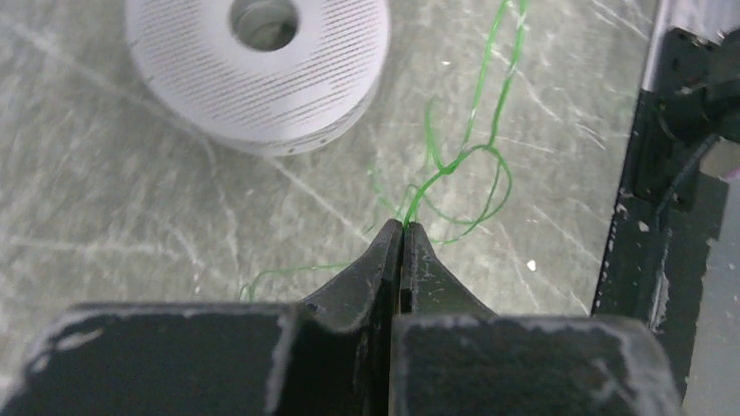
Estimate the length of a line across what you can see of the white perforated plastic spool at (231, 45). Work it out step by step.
Real span ≈ 19.4 cm
Opposite edges: (129, 45), (387, 45)
Span in the image = 387 − 129 = 258 px
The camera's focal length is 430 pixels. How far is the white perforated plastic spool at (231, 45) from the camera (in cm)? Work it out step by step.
Distance from the camera = focal length × real span / span in the image = 430 × 19.4 / 258 = 32.3 cm
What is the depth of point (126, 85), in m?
0.379
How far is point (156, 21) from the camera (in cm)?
32.6
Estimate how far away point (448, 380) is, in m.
0.031
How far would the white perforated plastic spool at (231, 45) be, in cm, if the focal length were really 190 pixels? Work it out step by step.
Distance from the camera = focal length × real span / span in the image = 190 × 19.4 / 258 = 14.3 cm
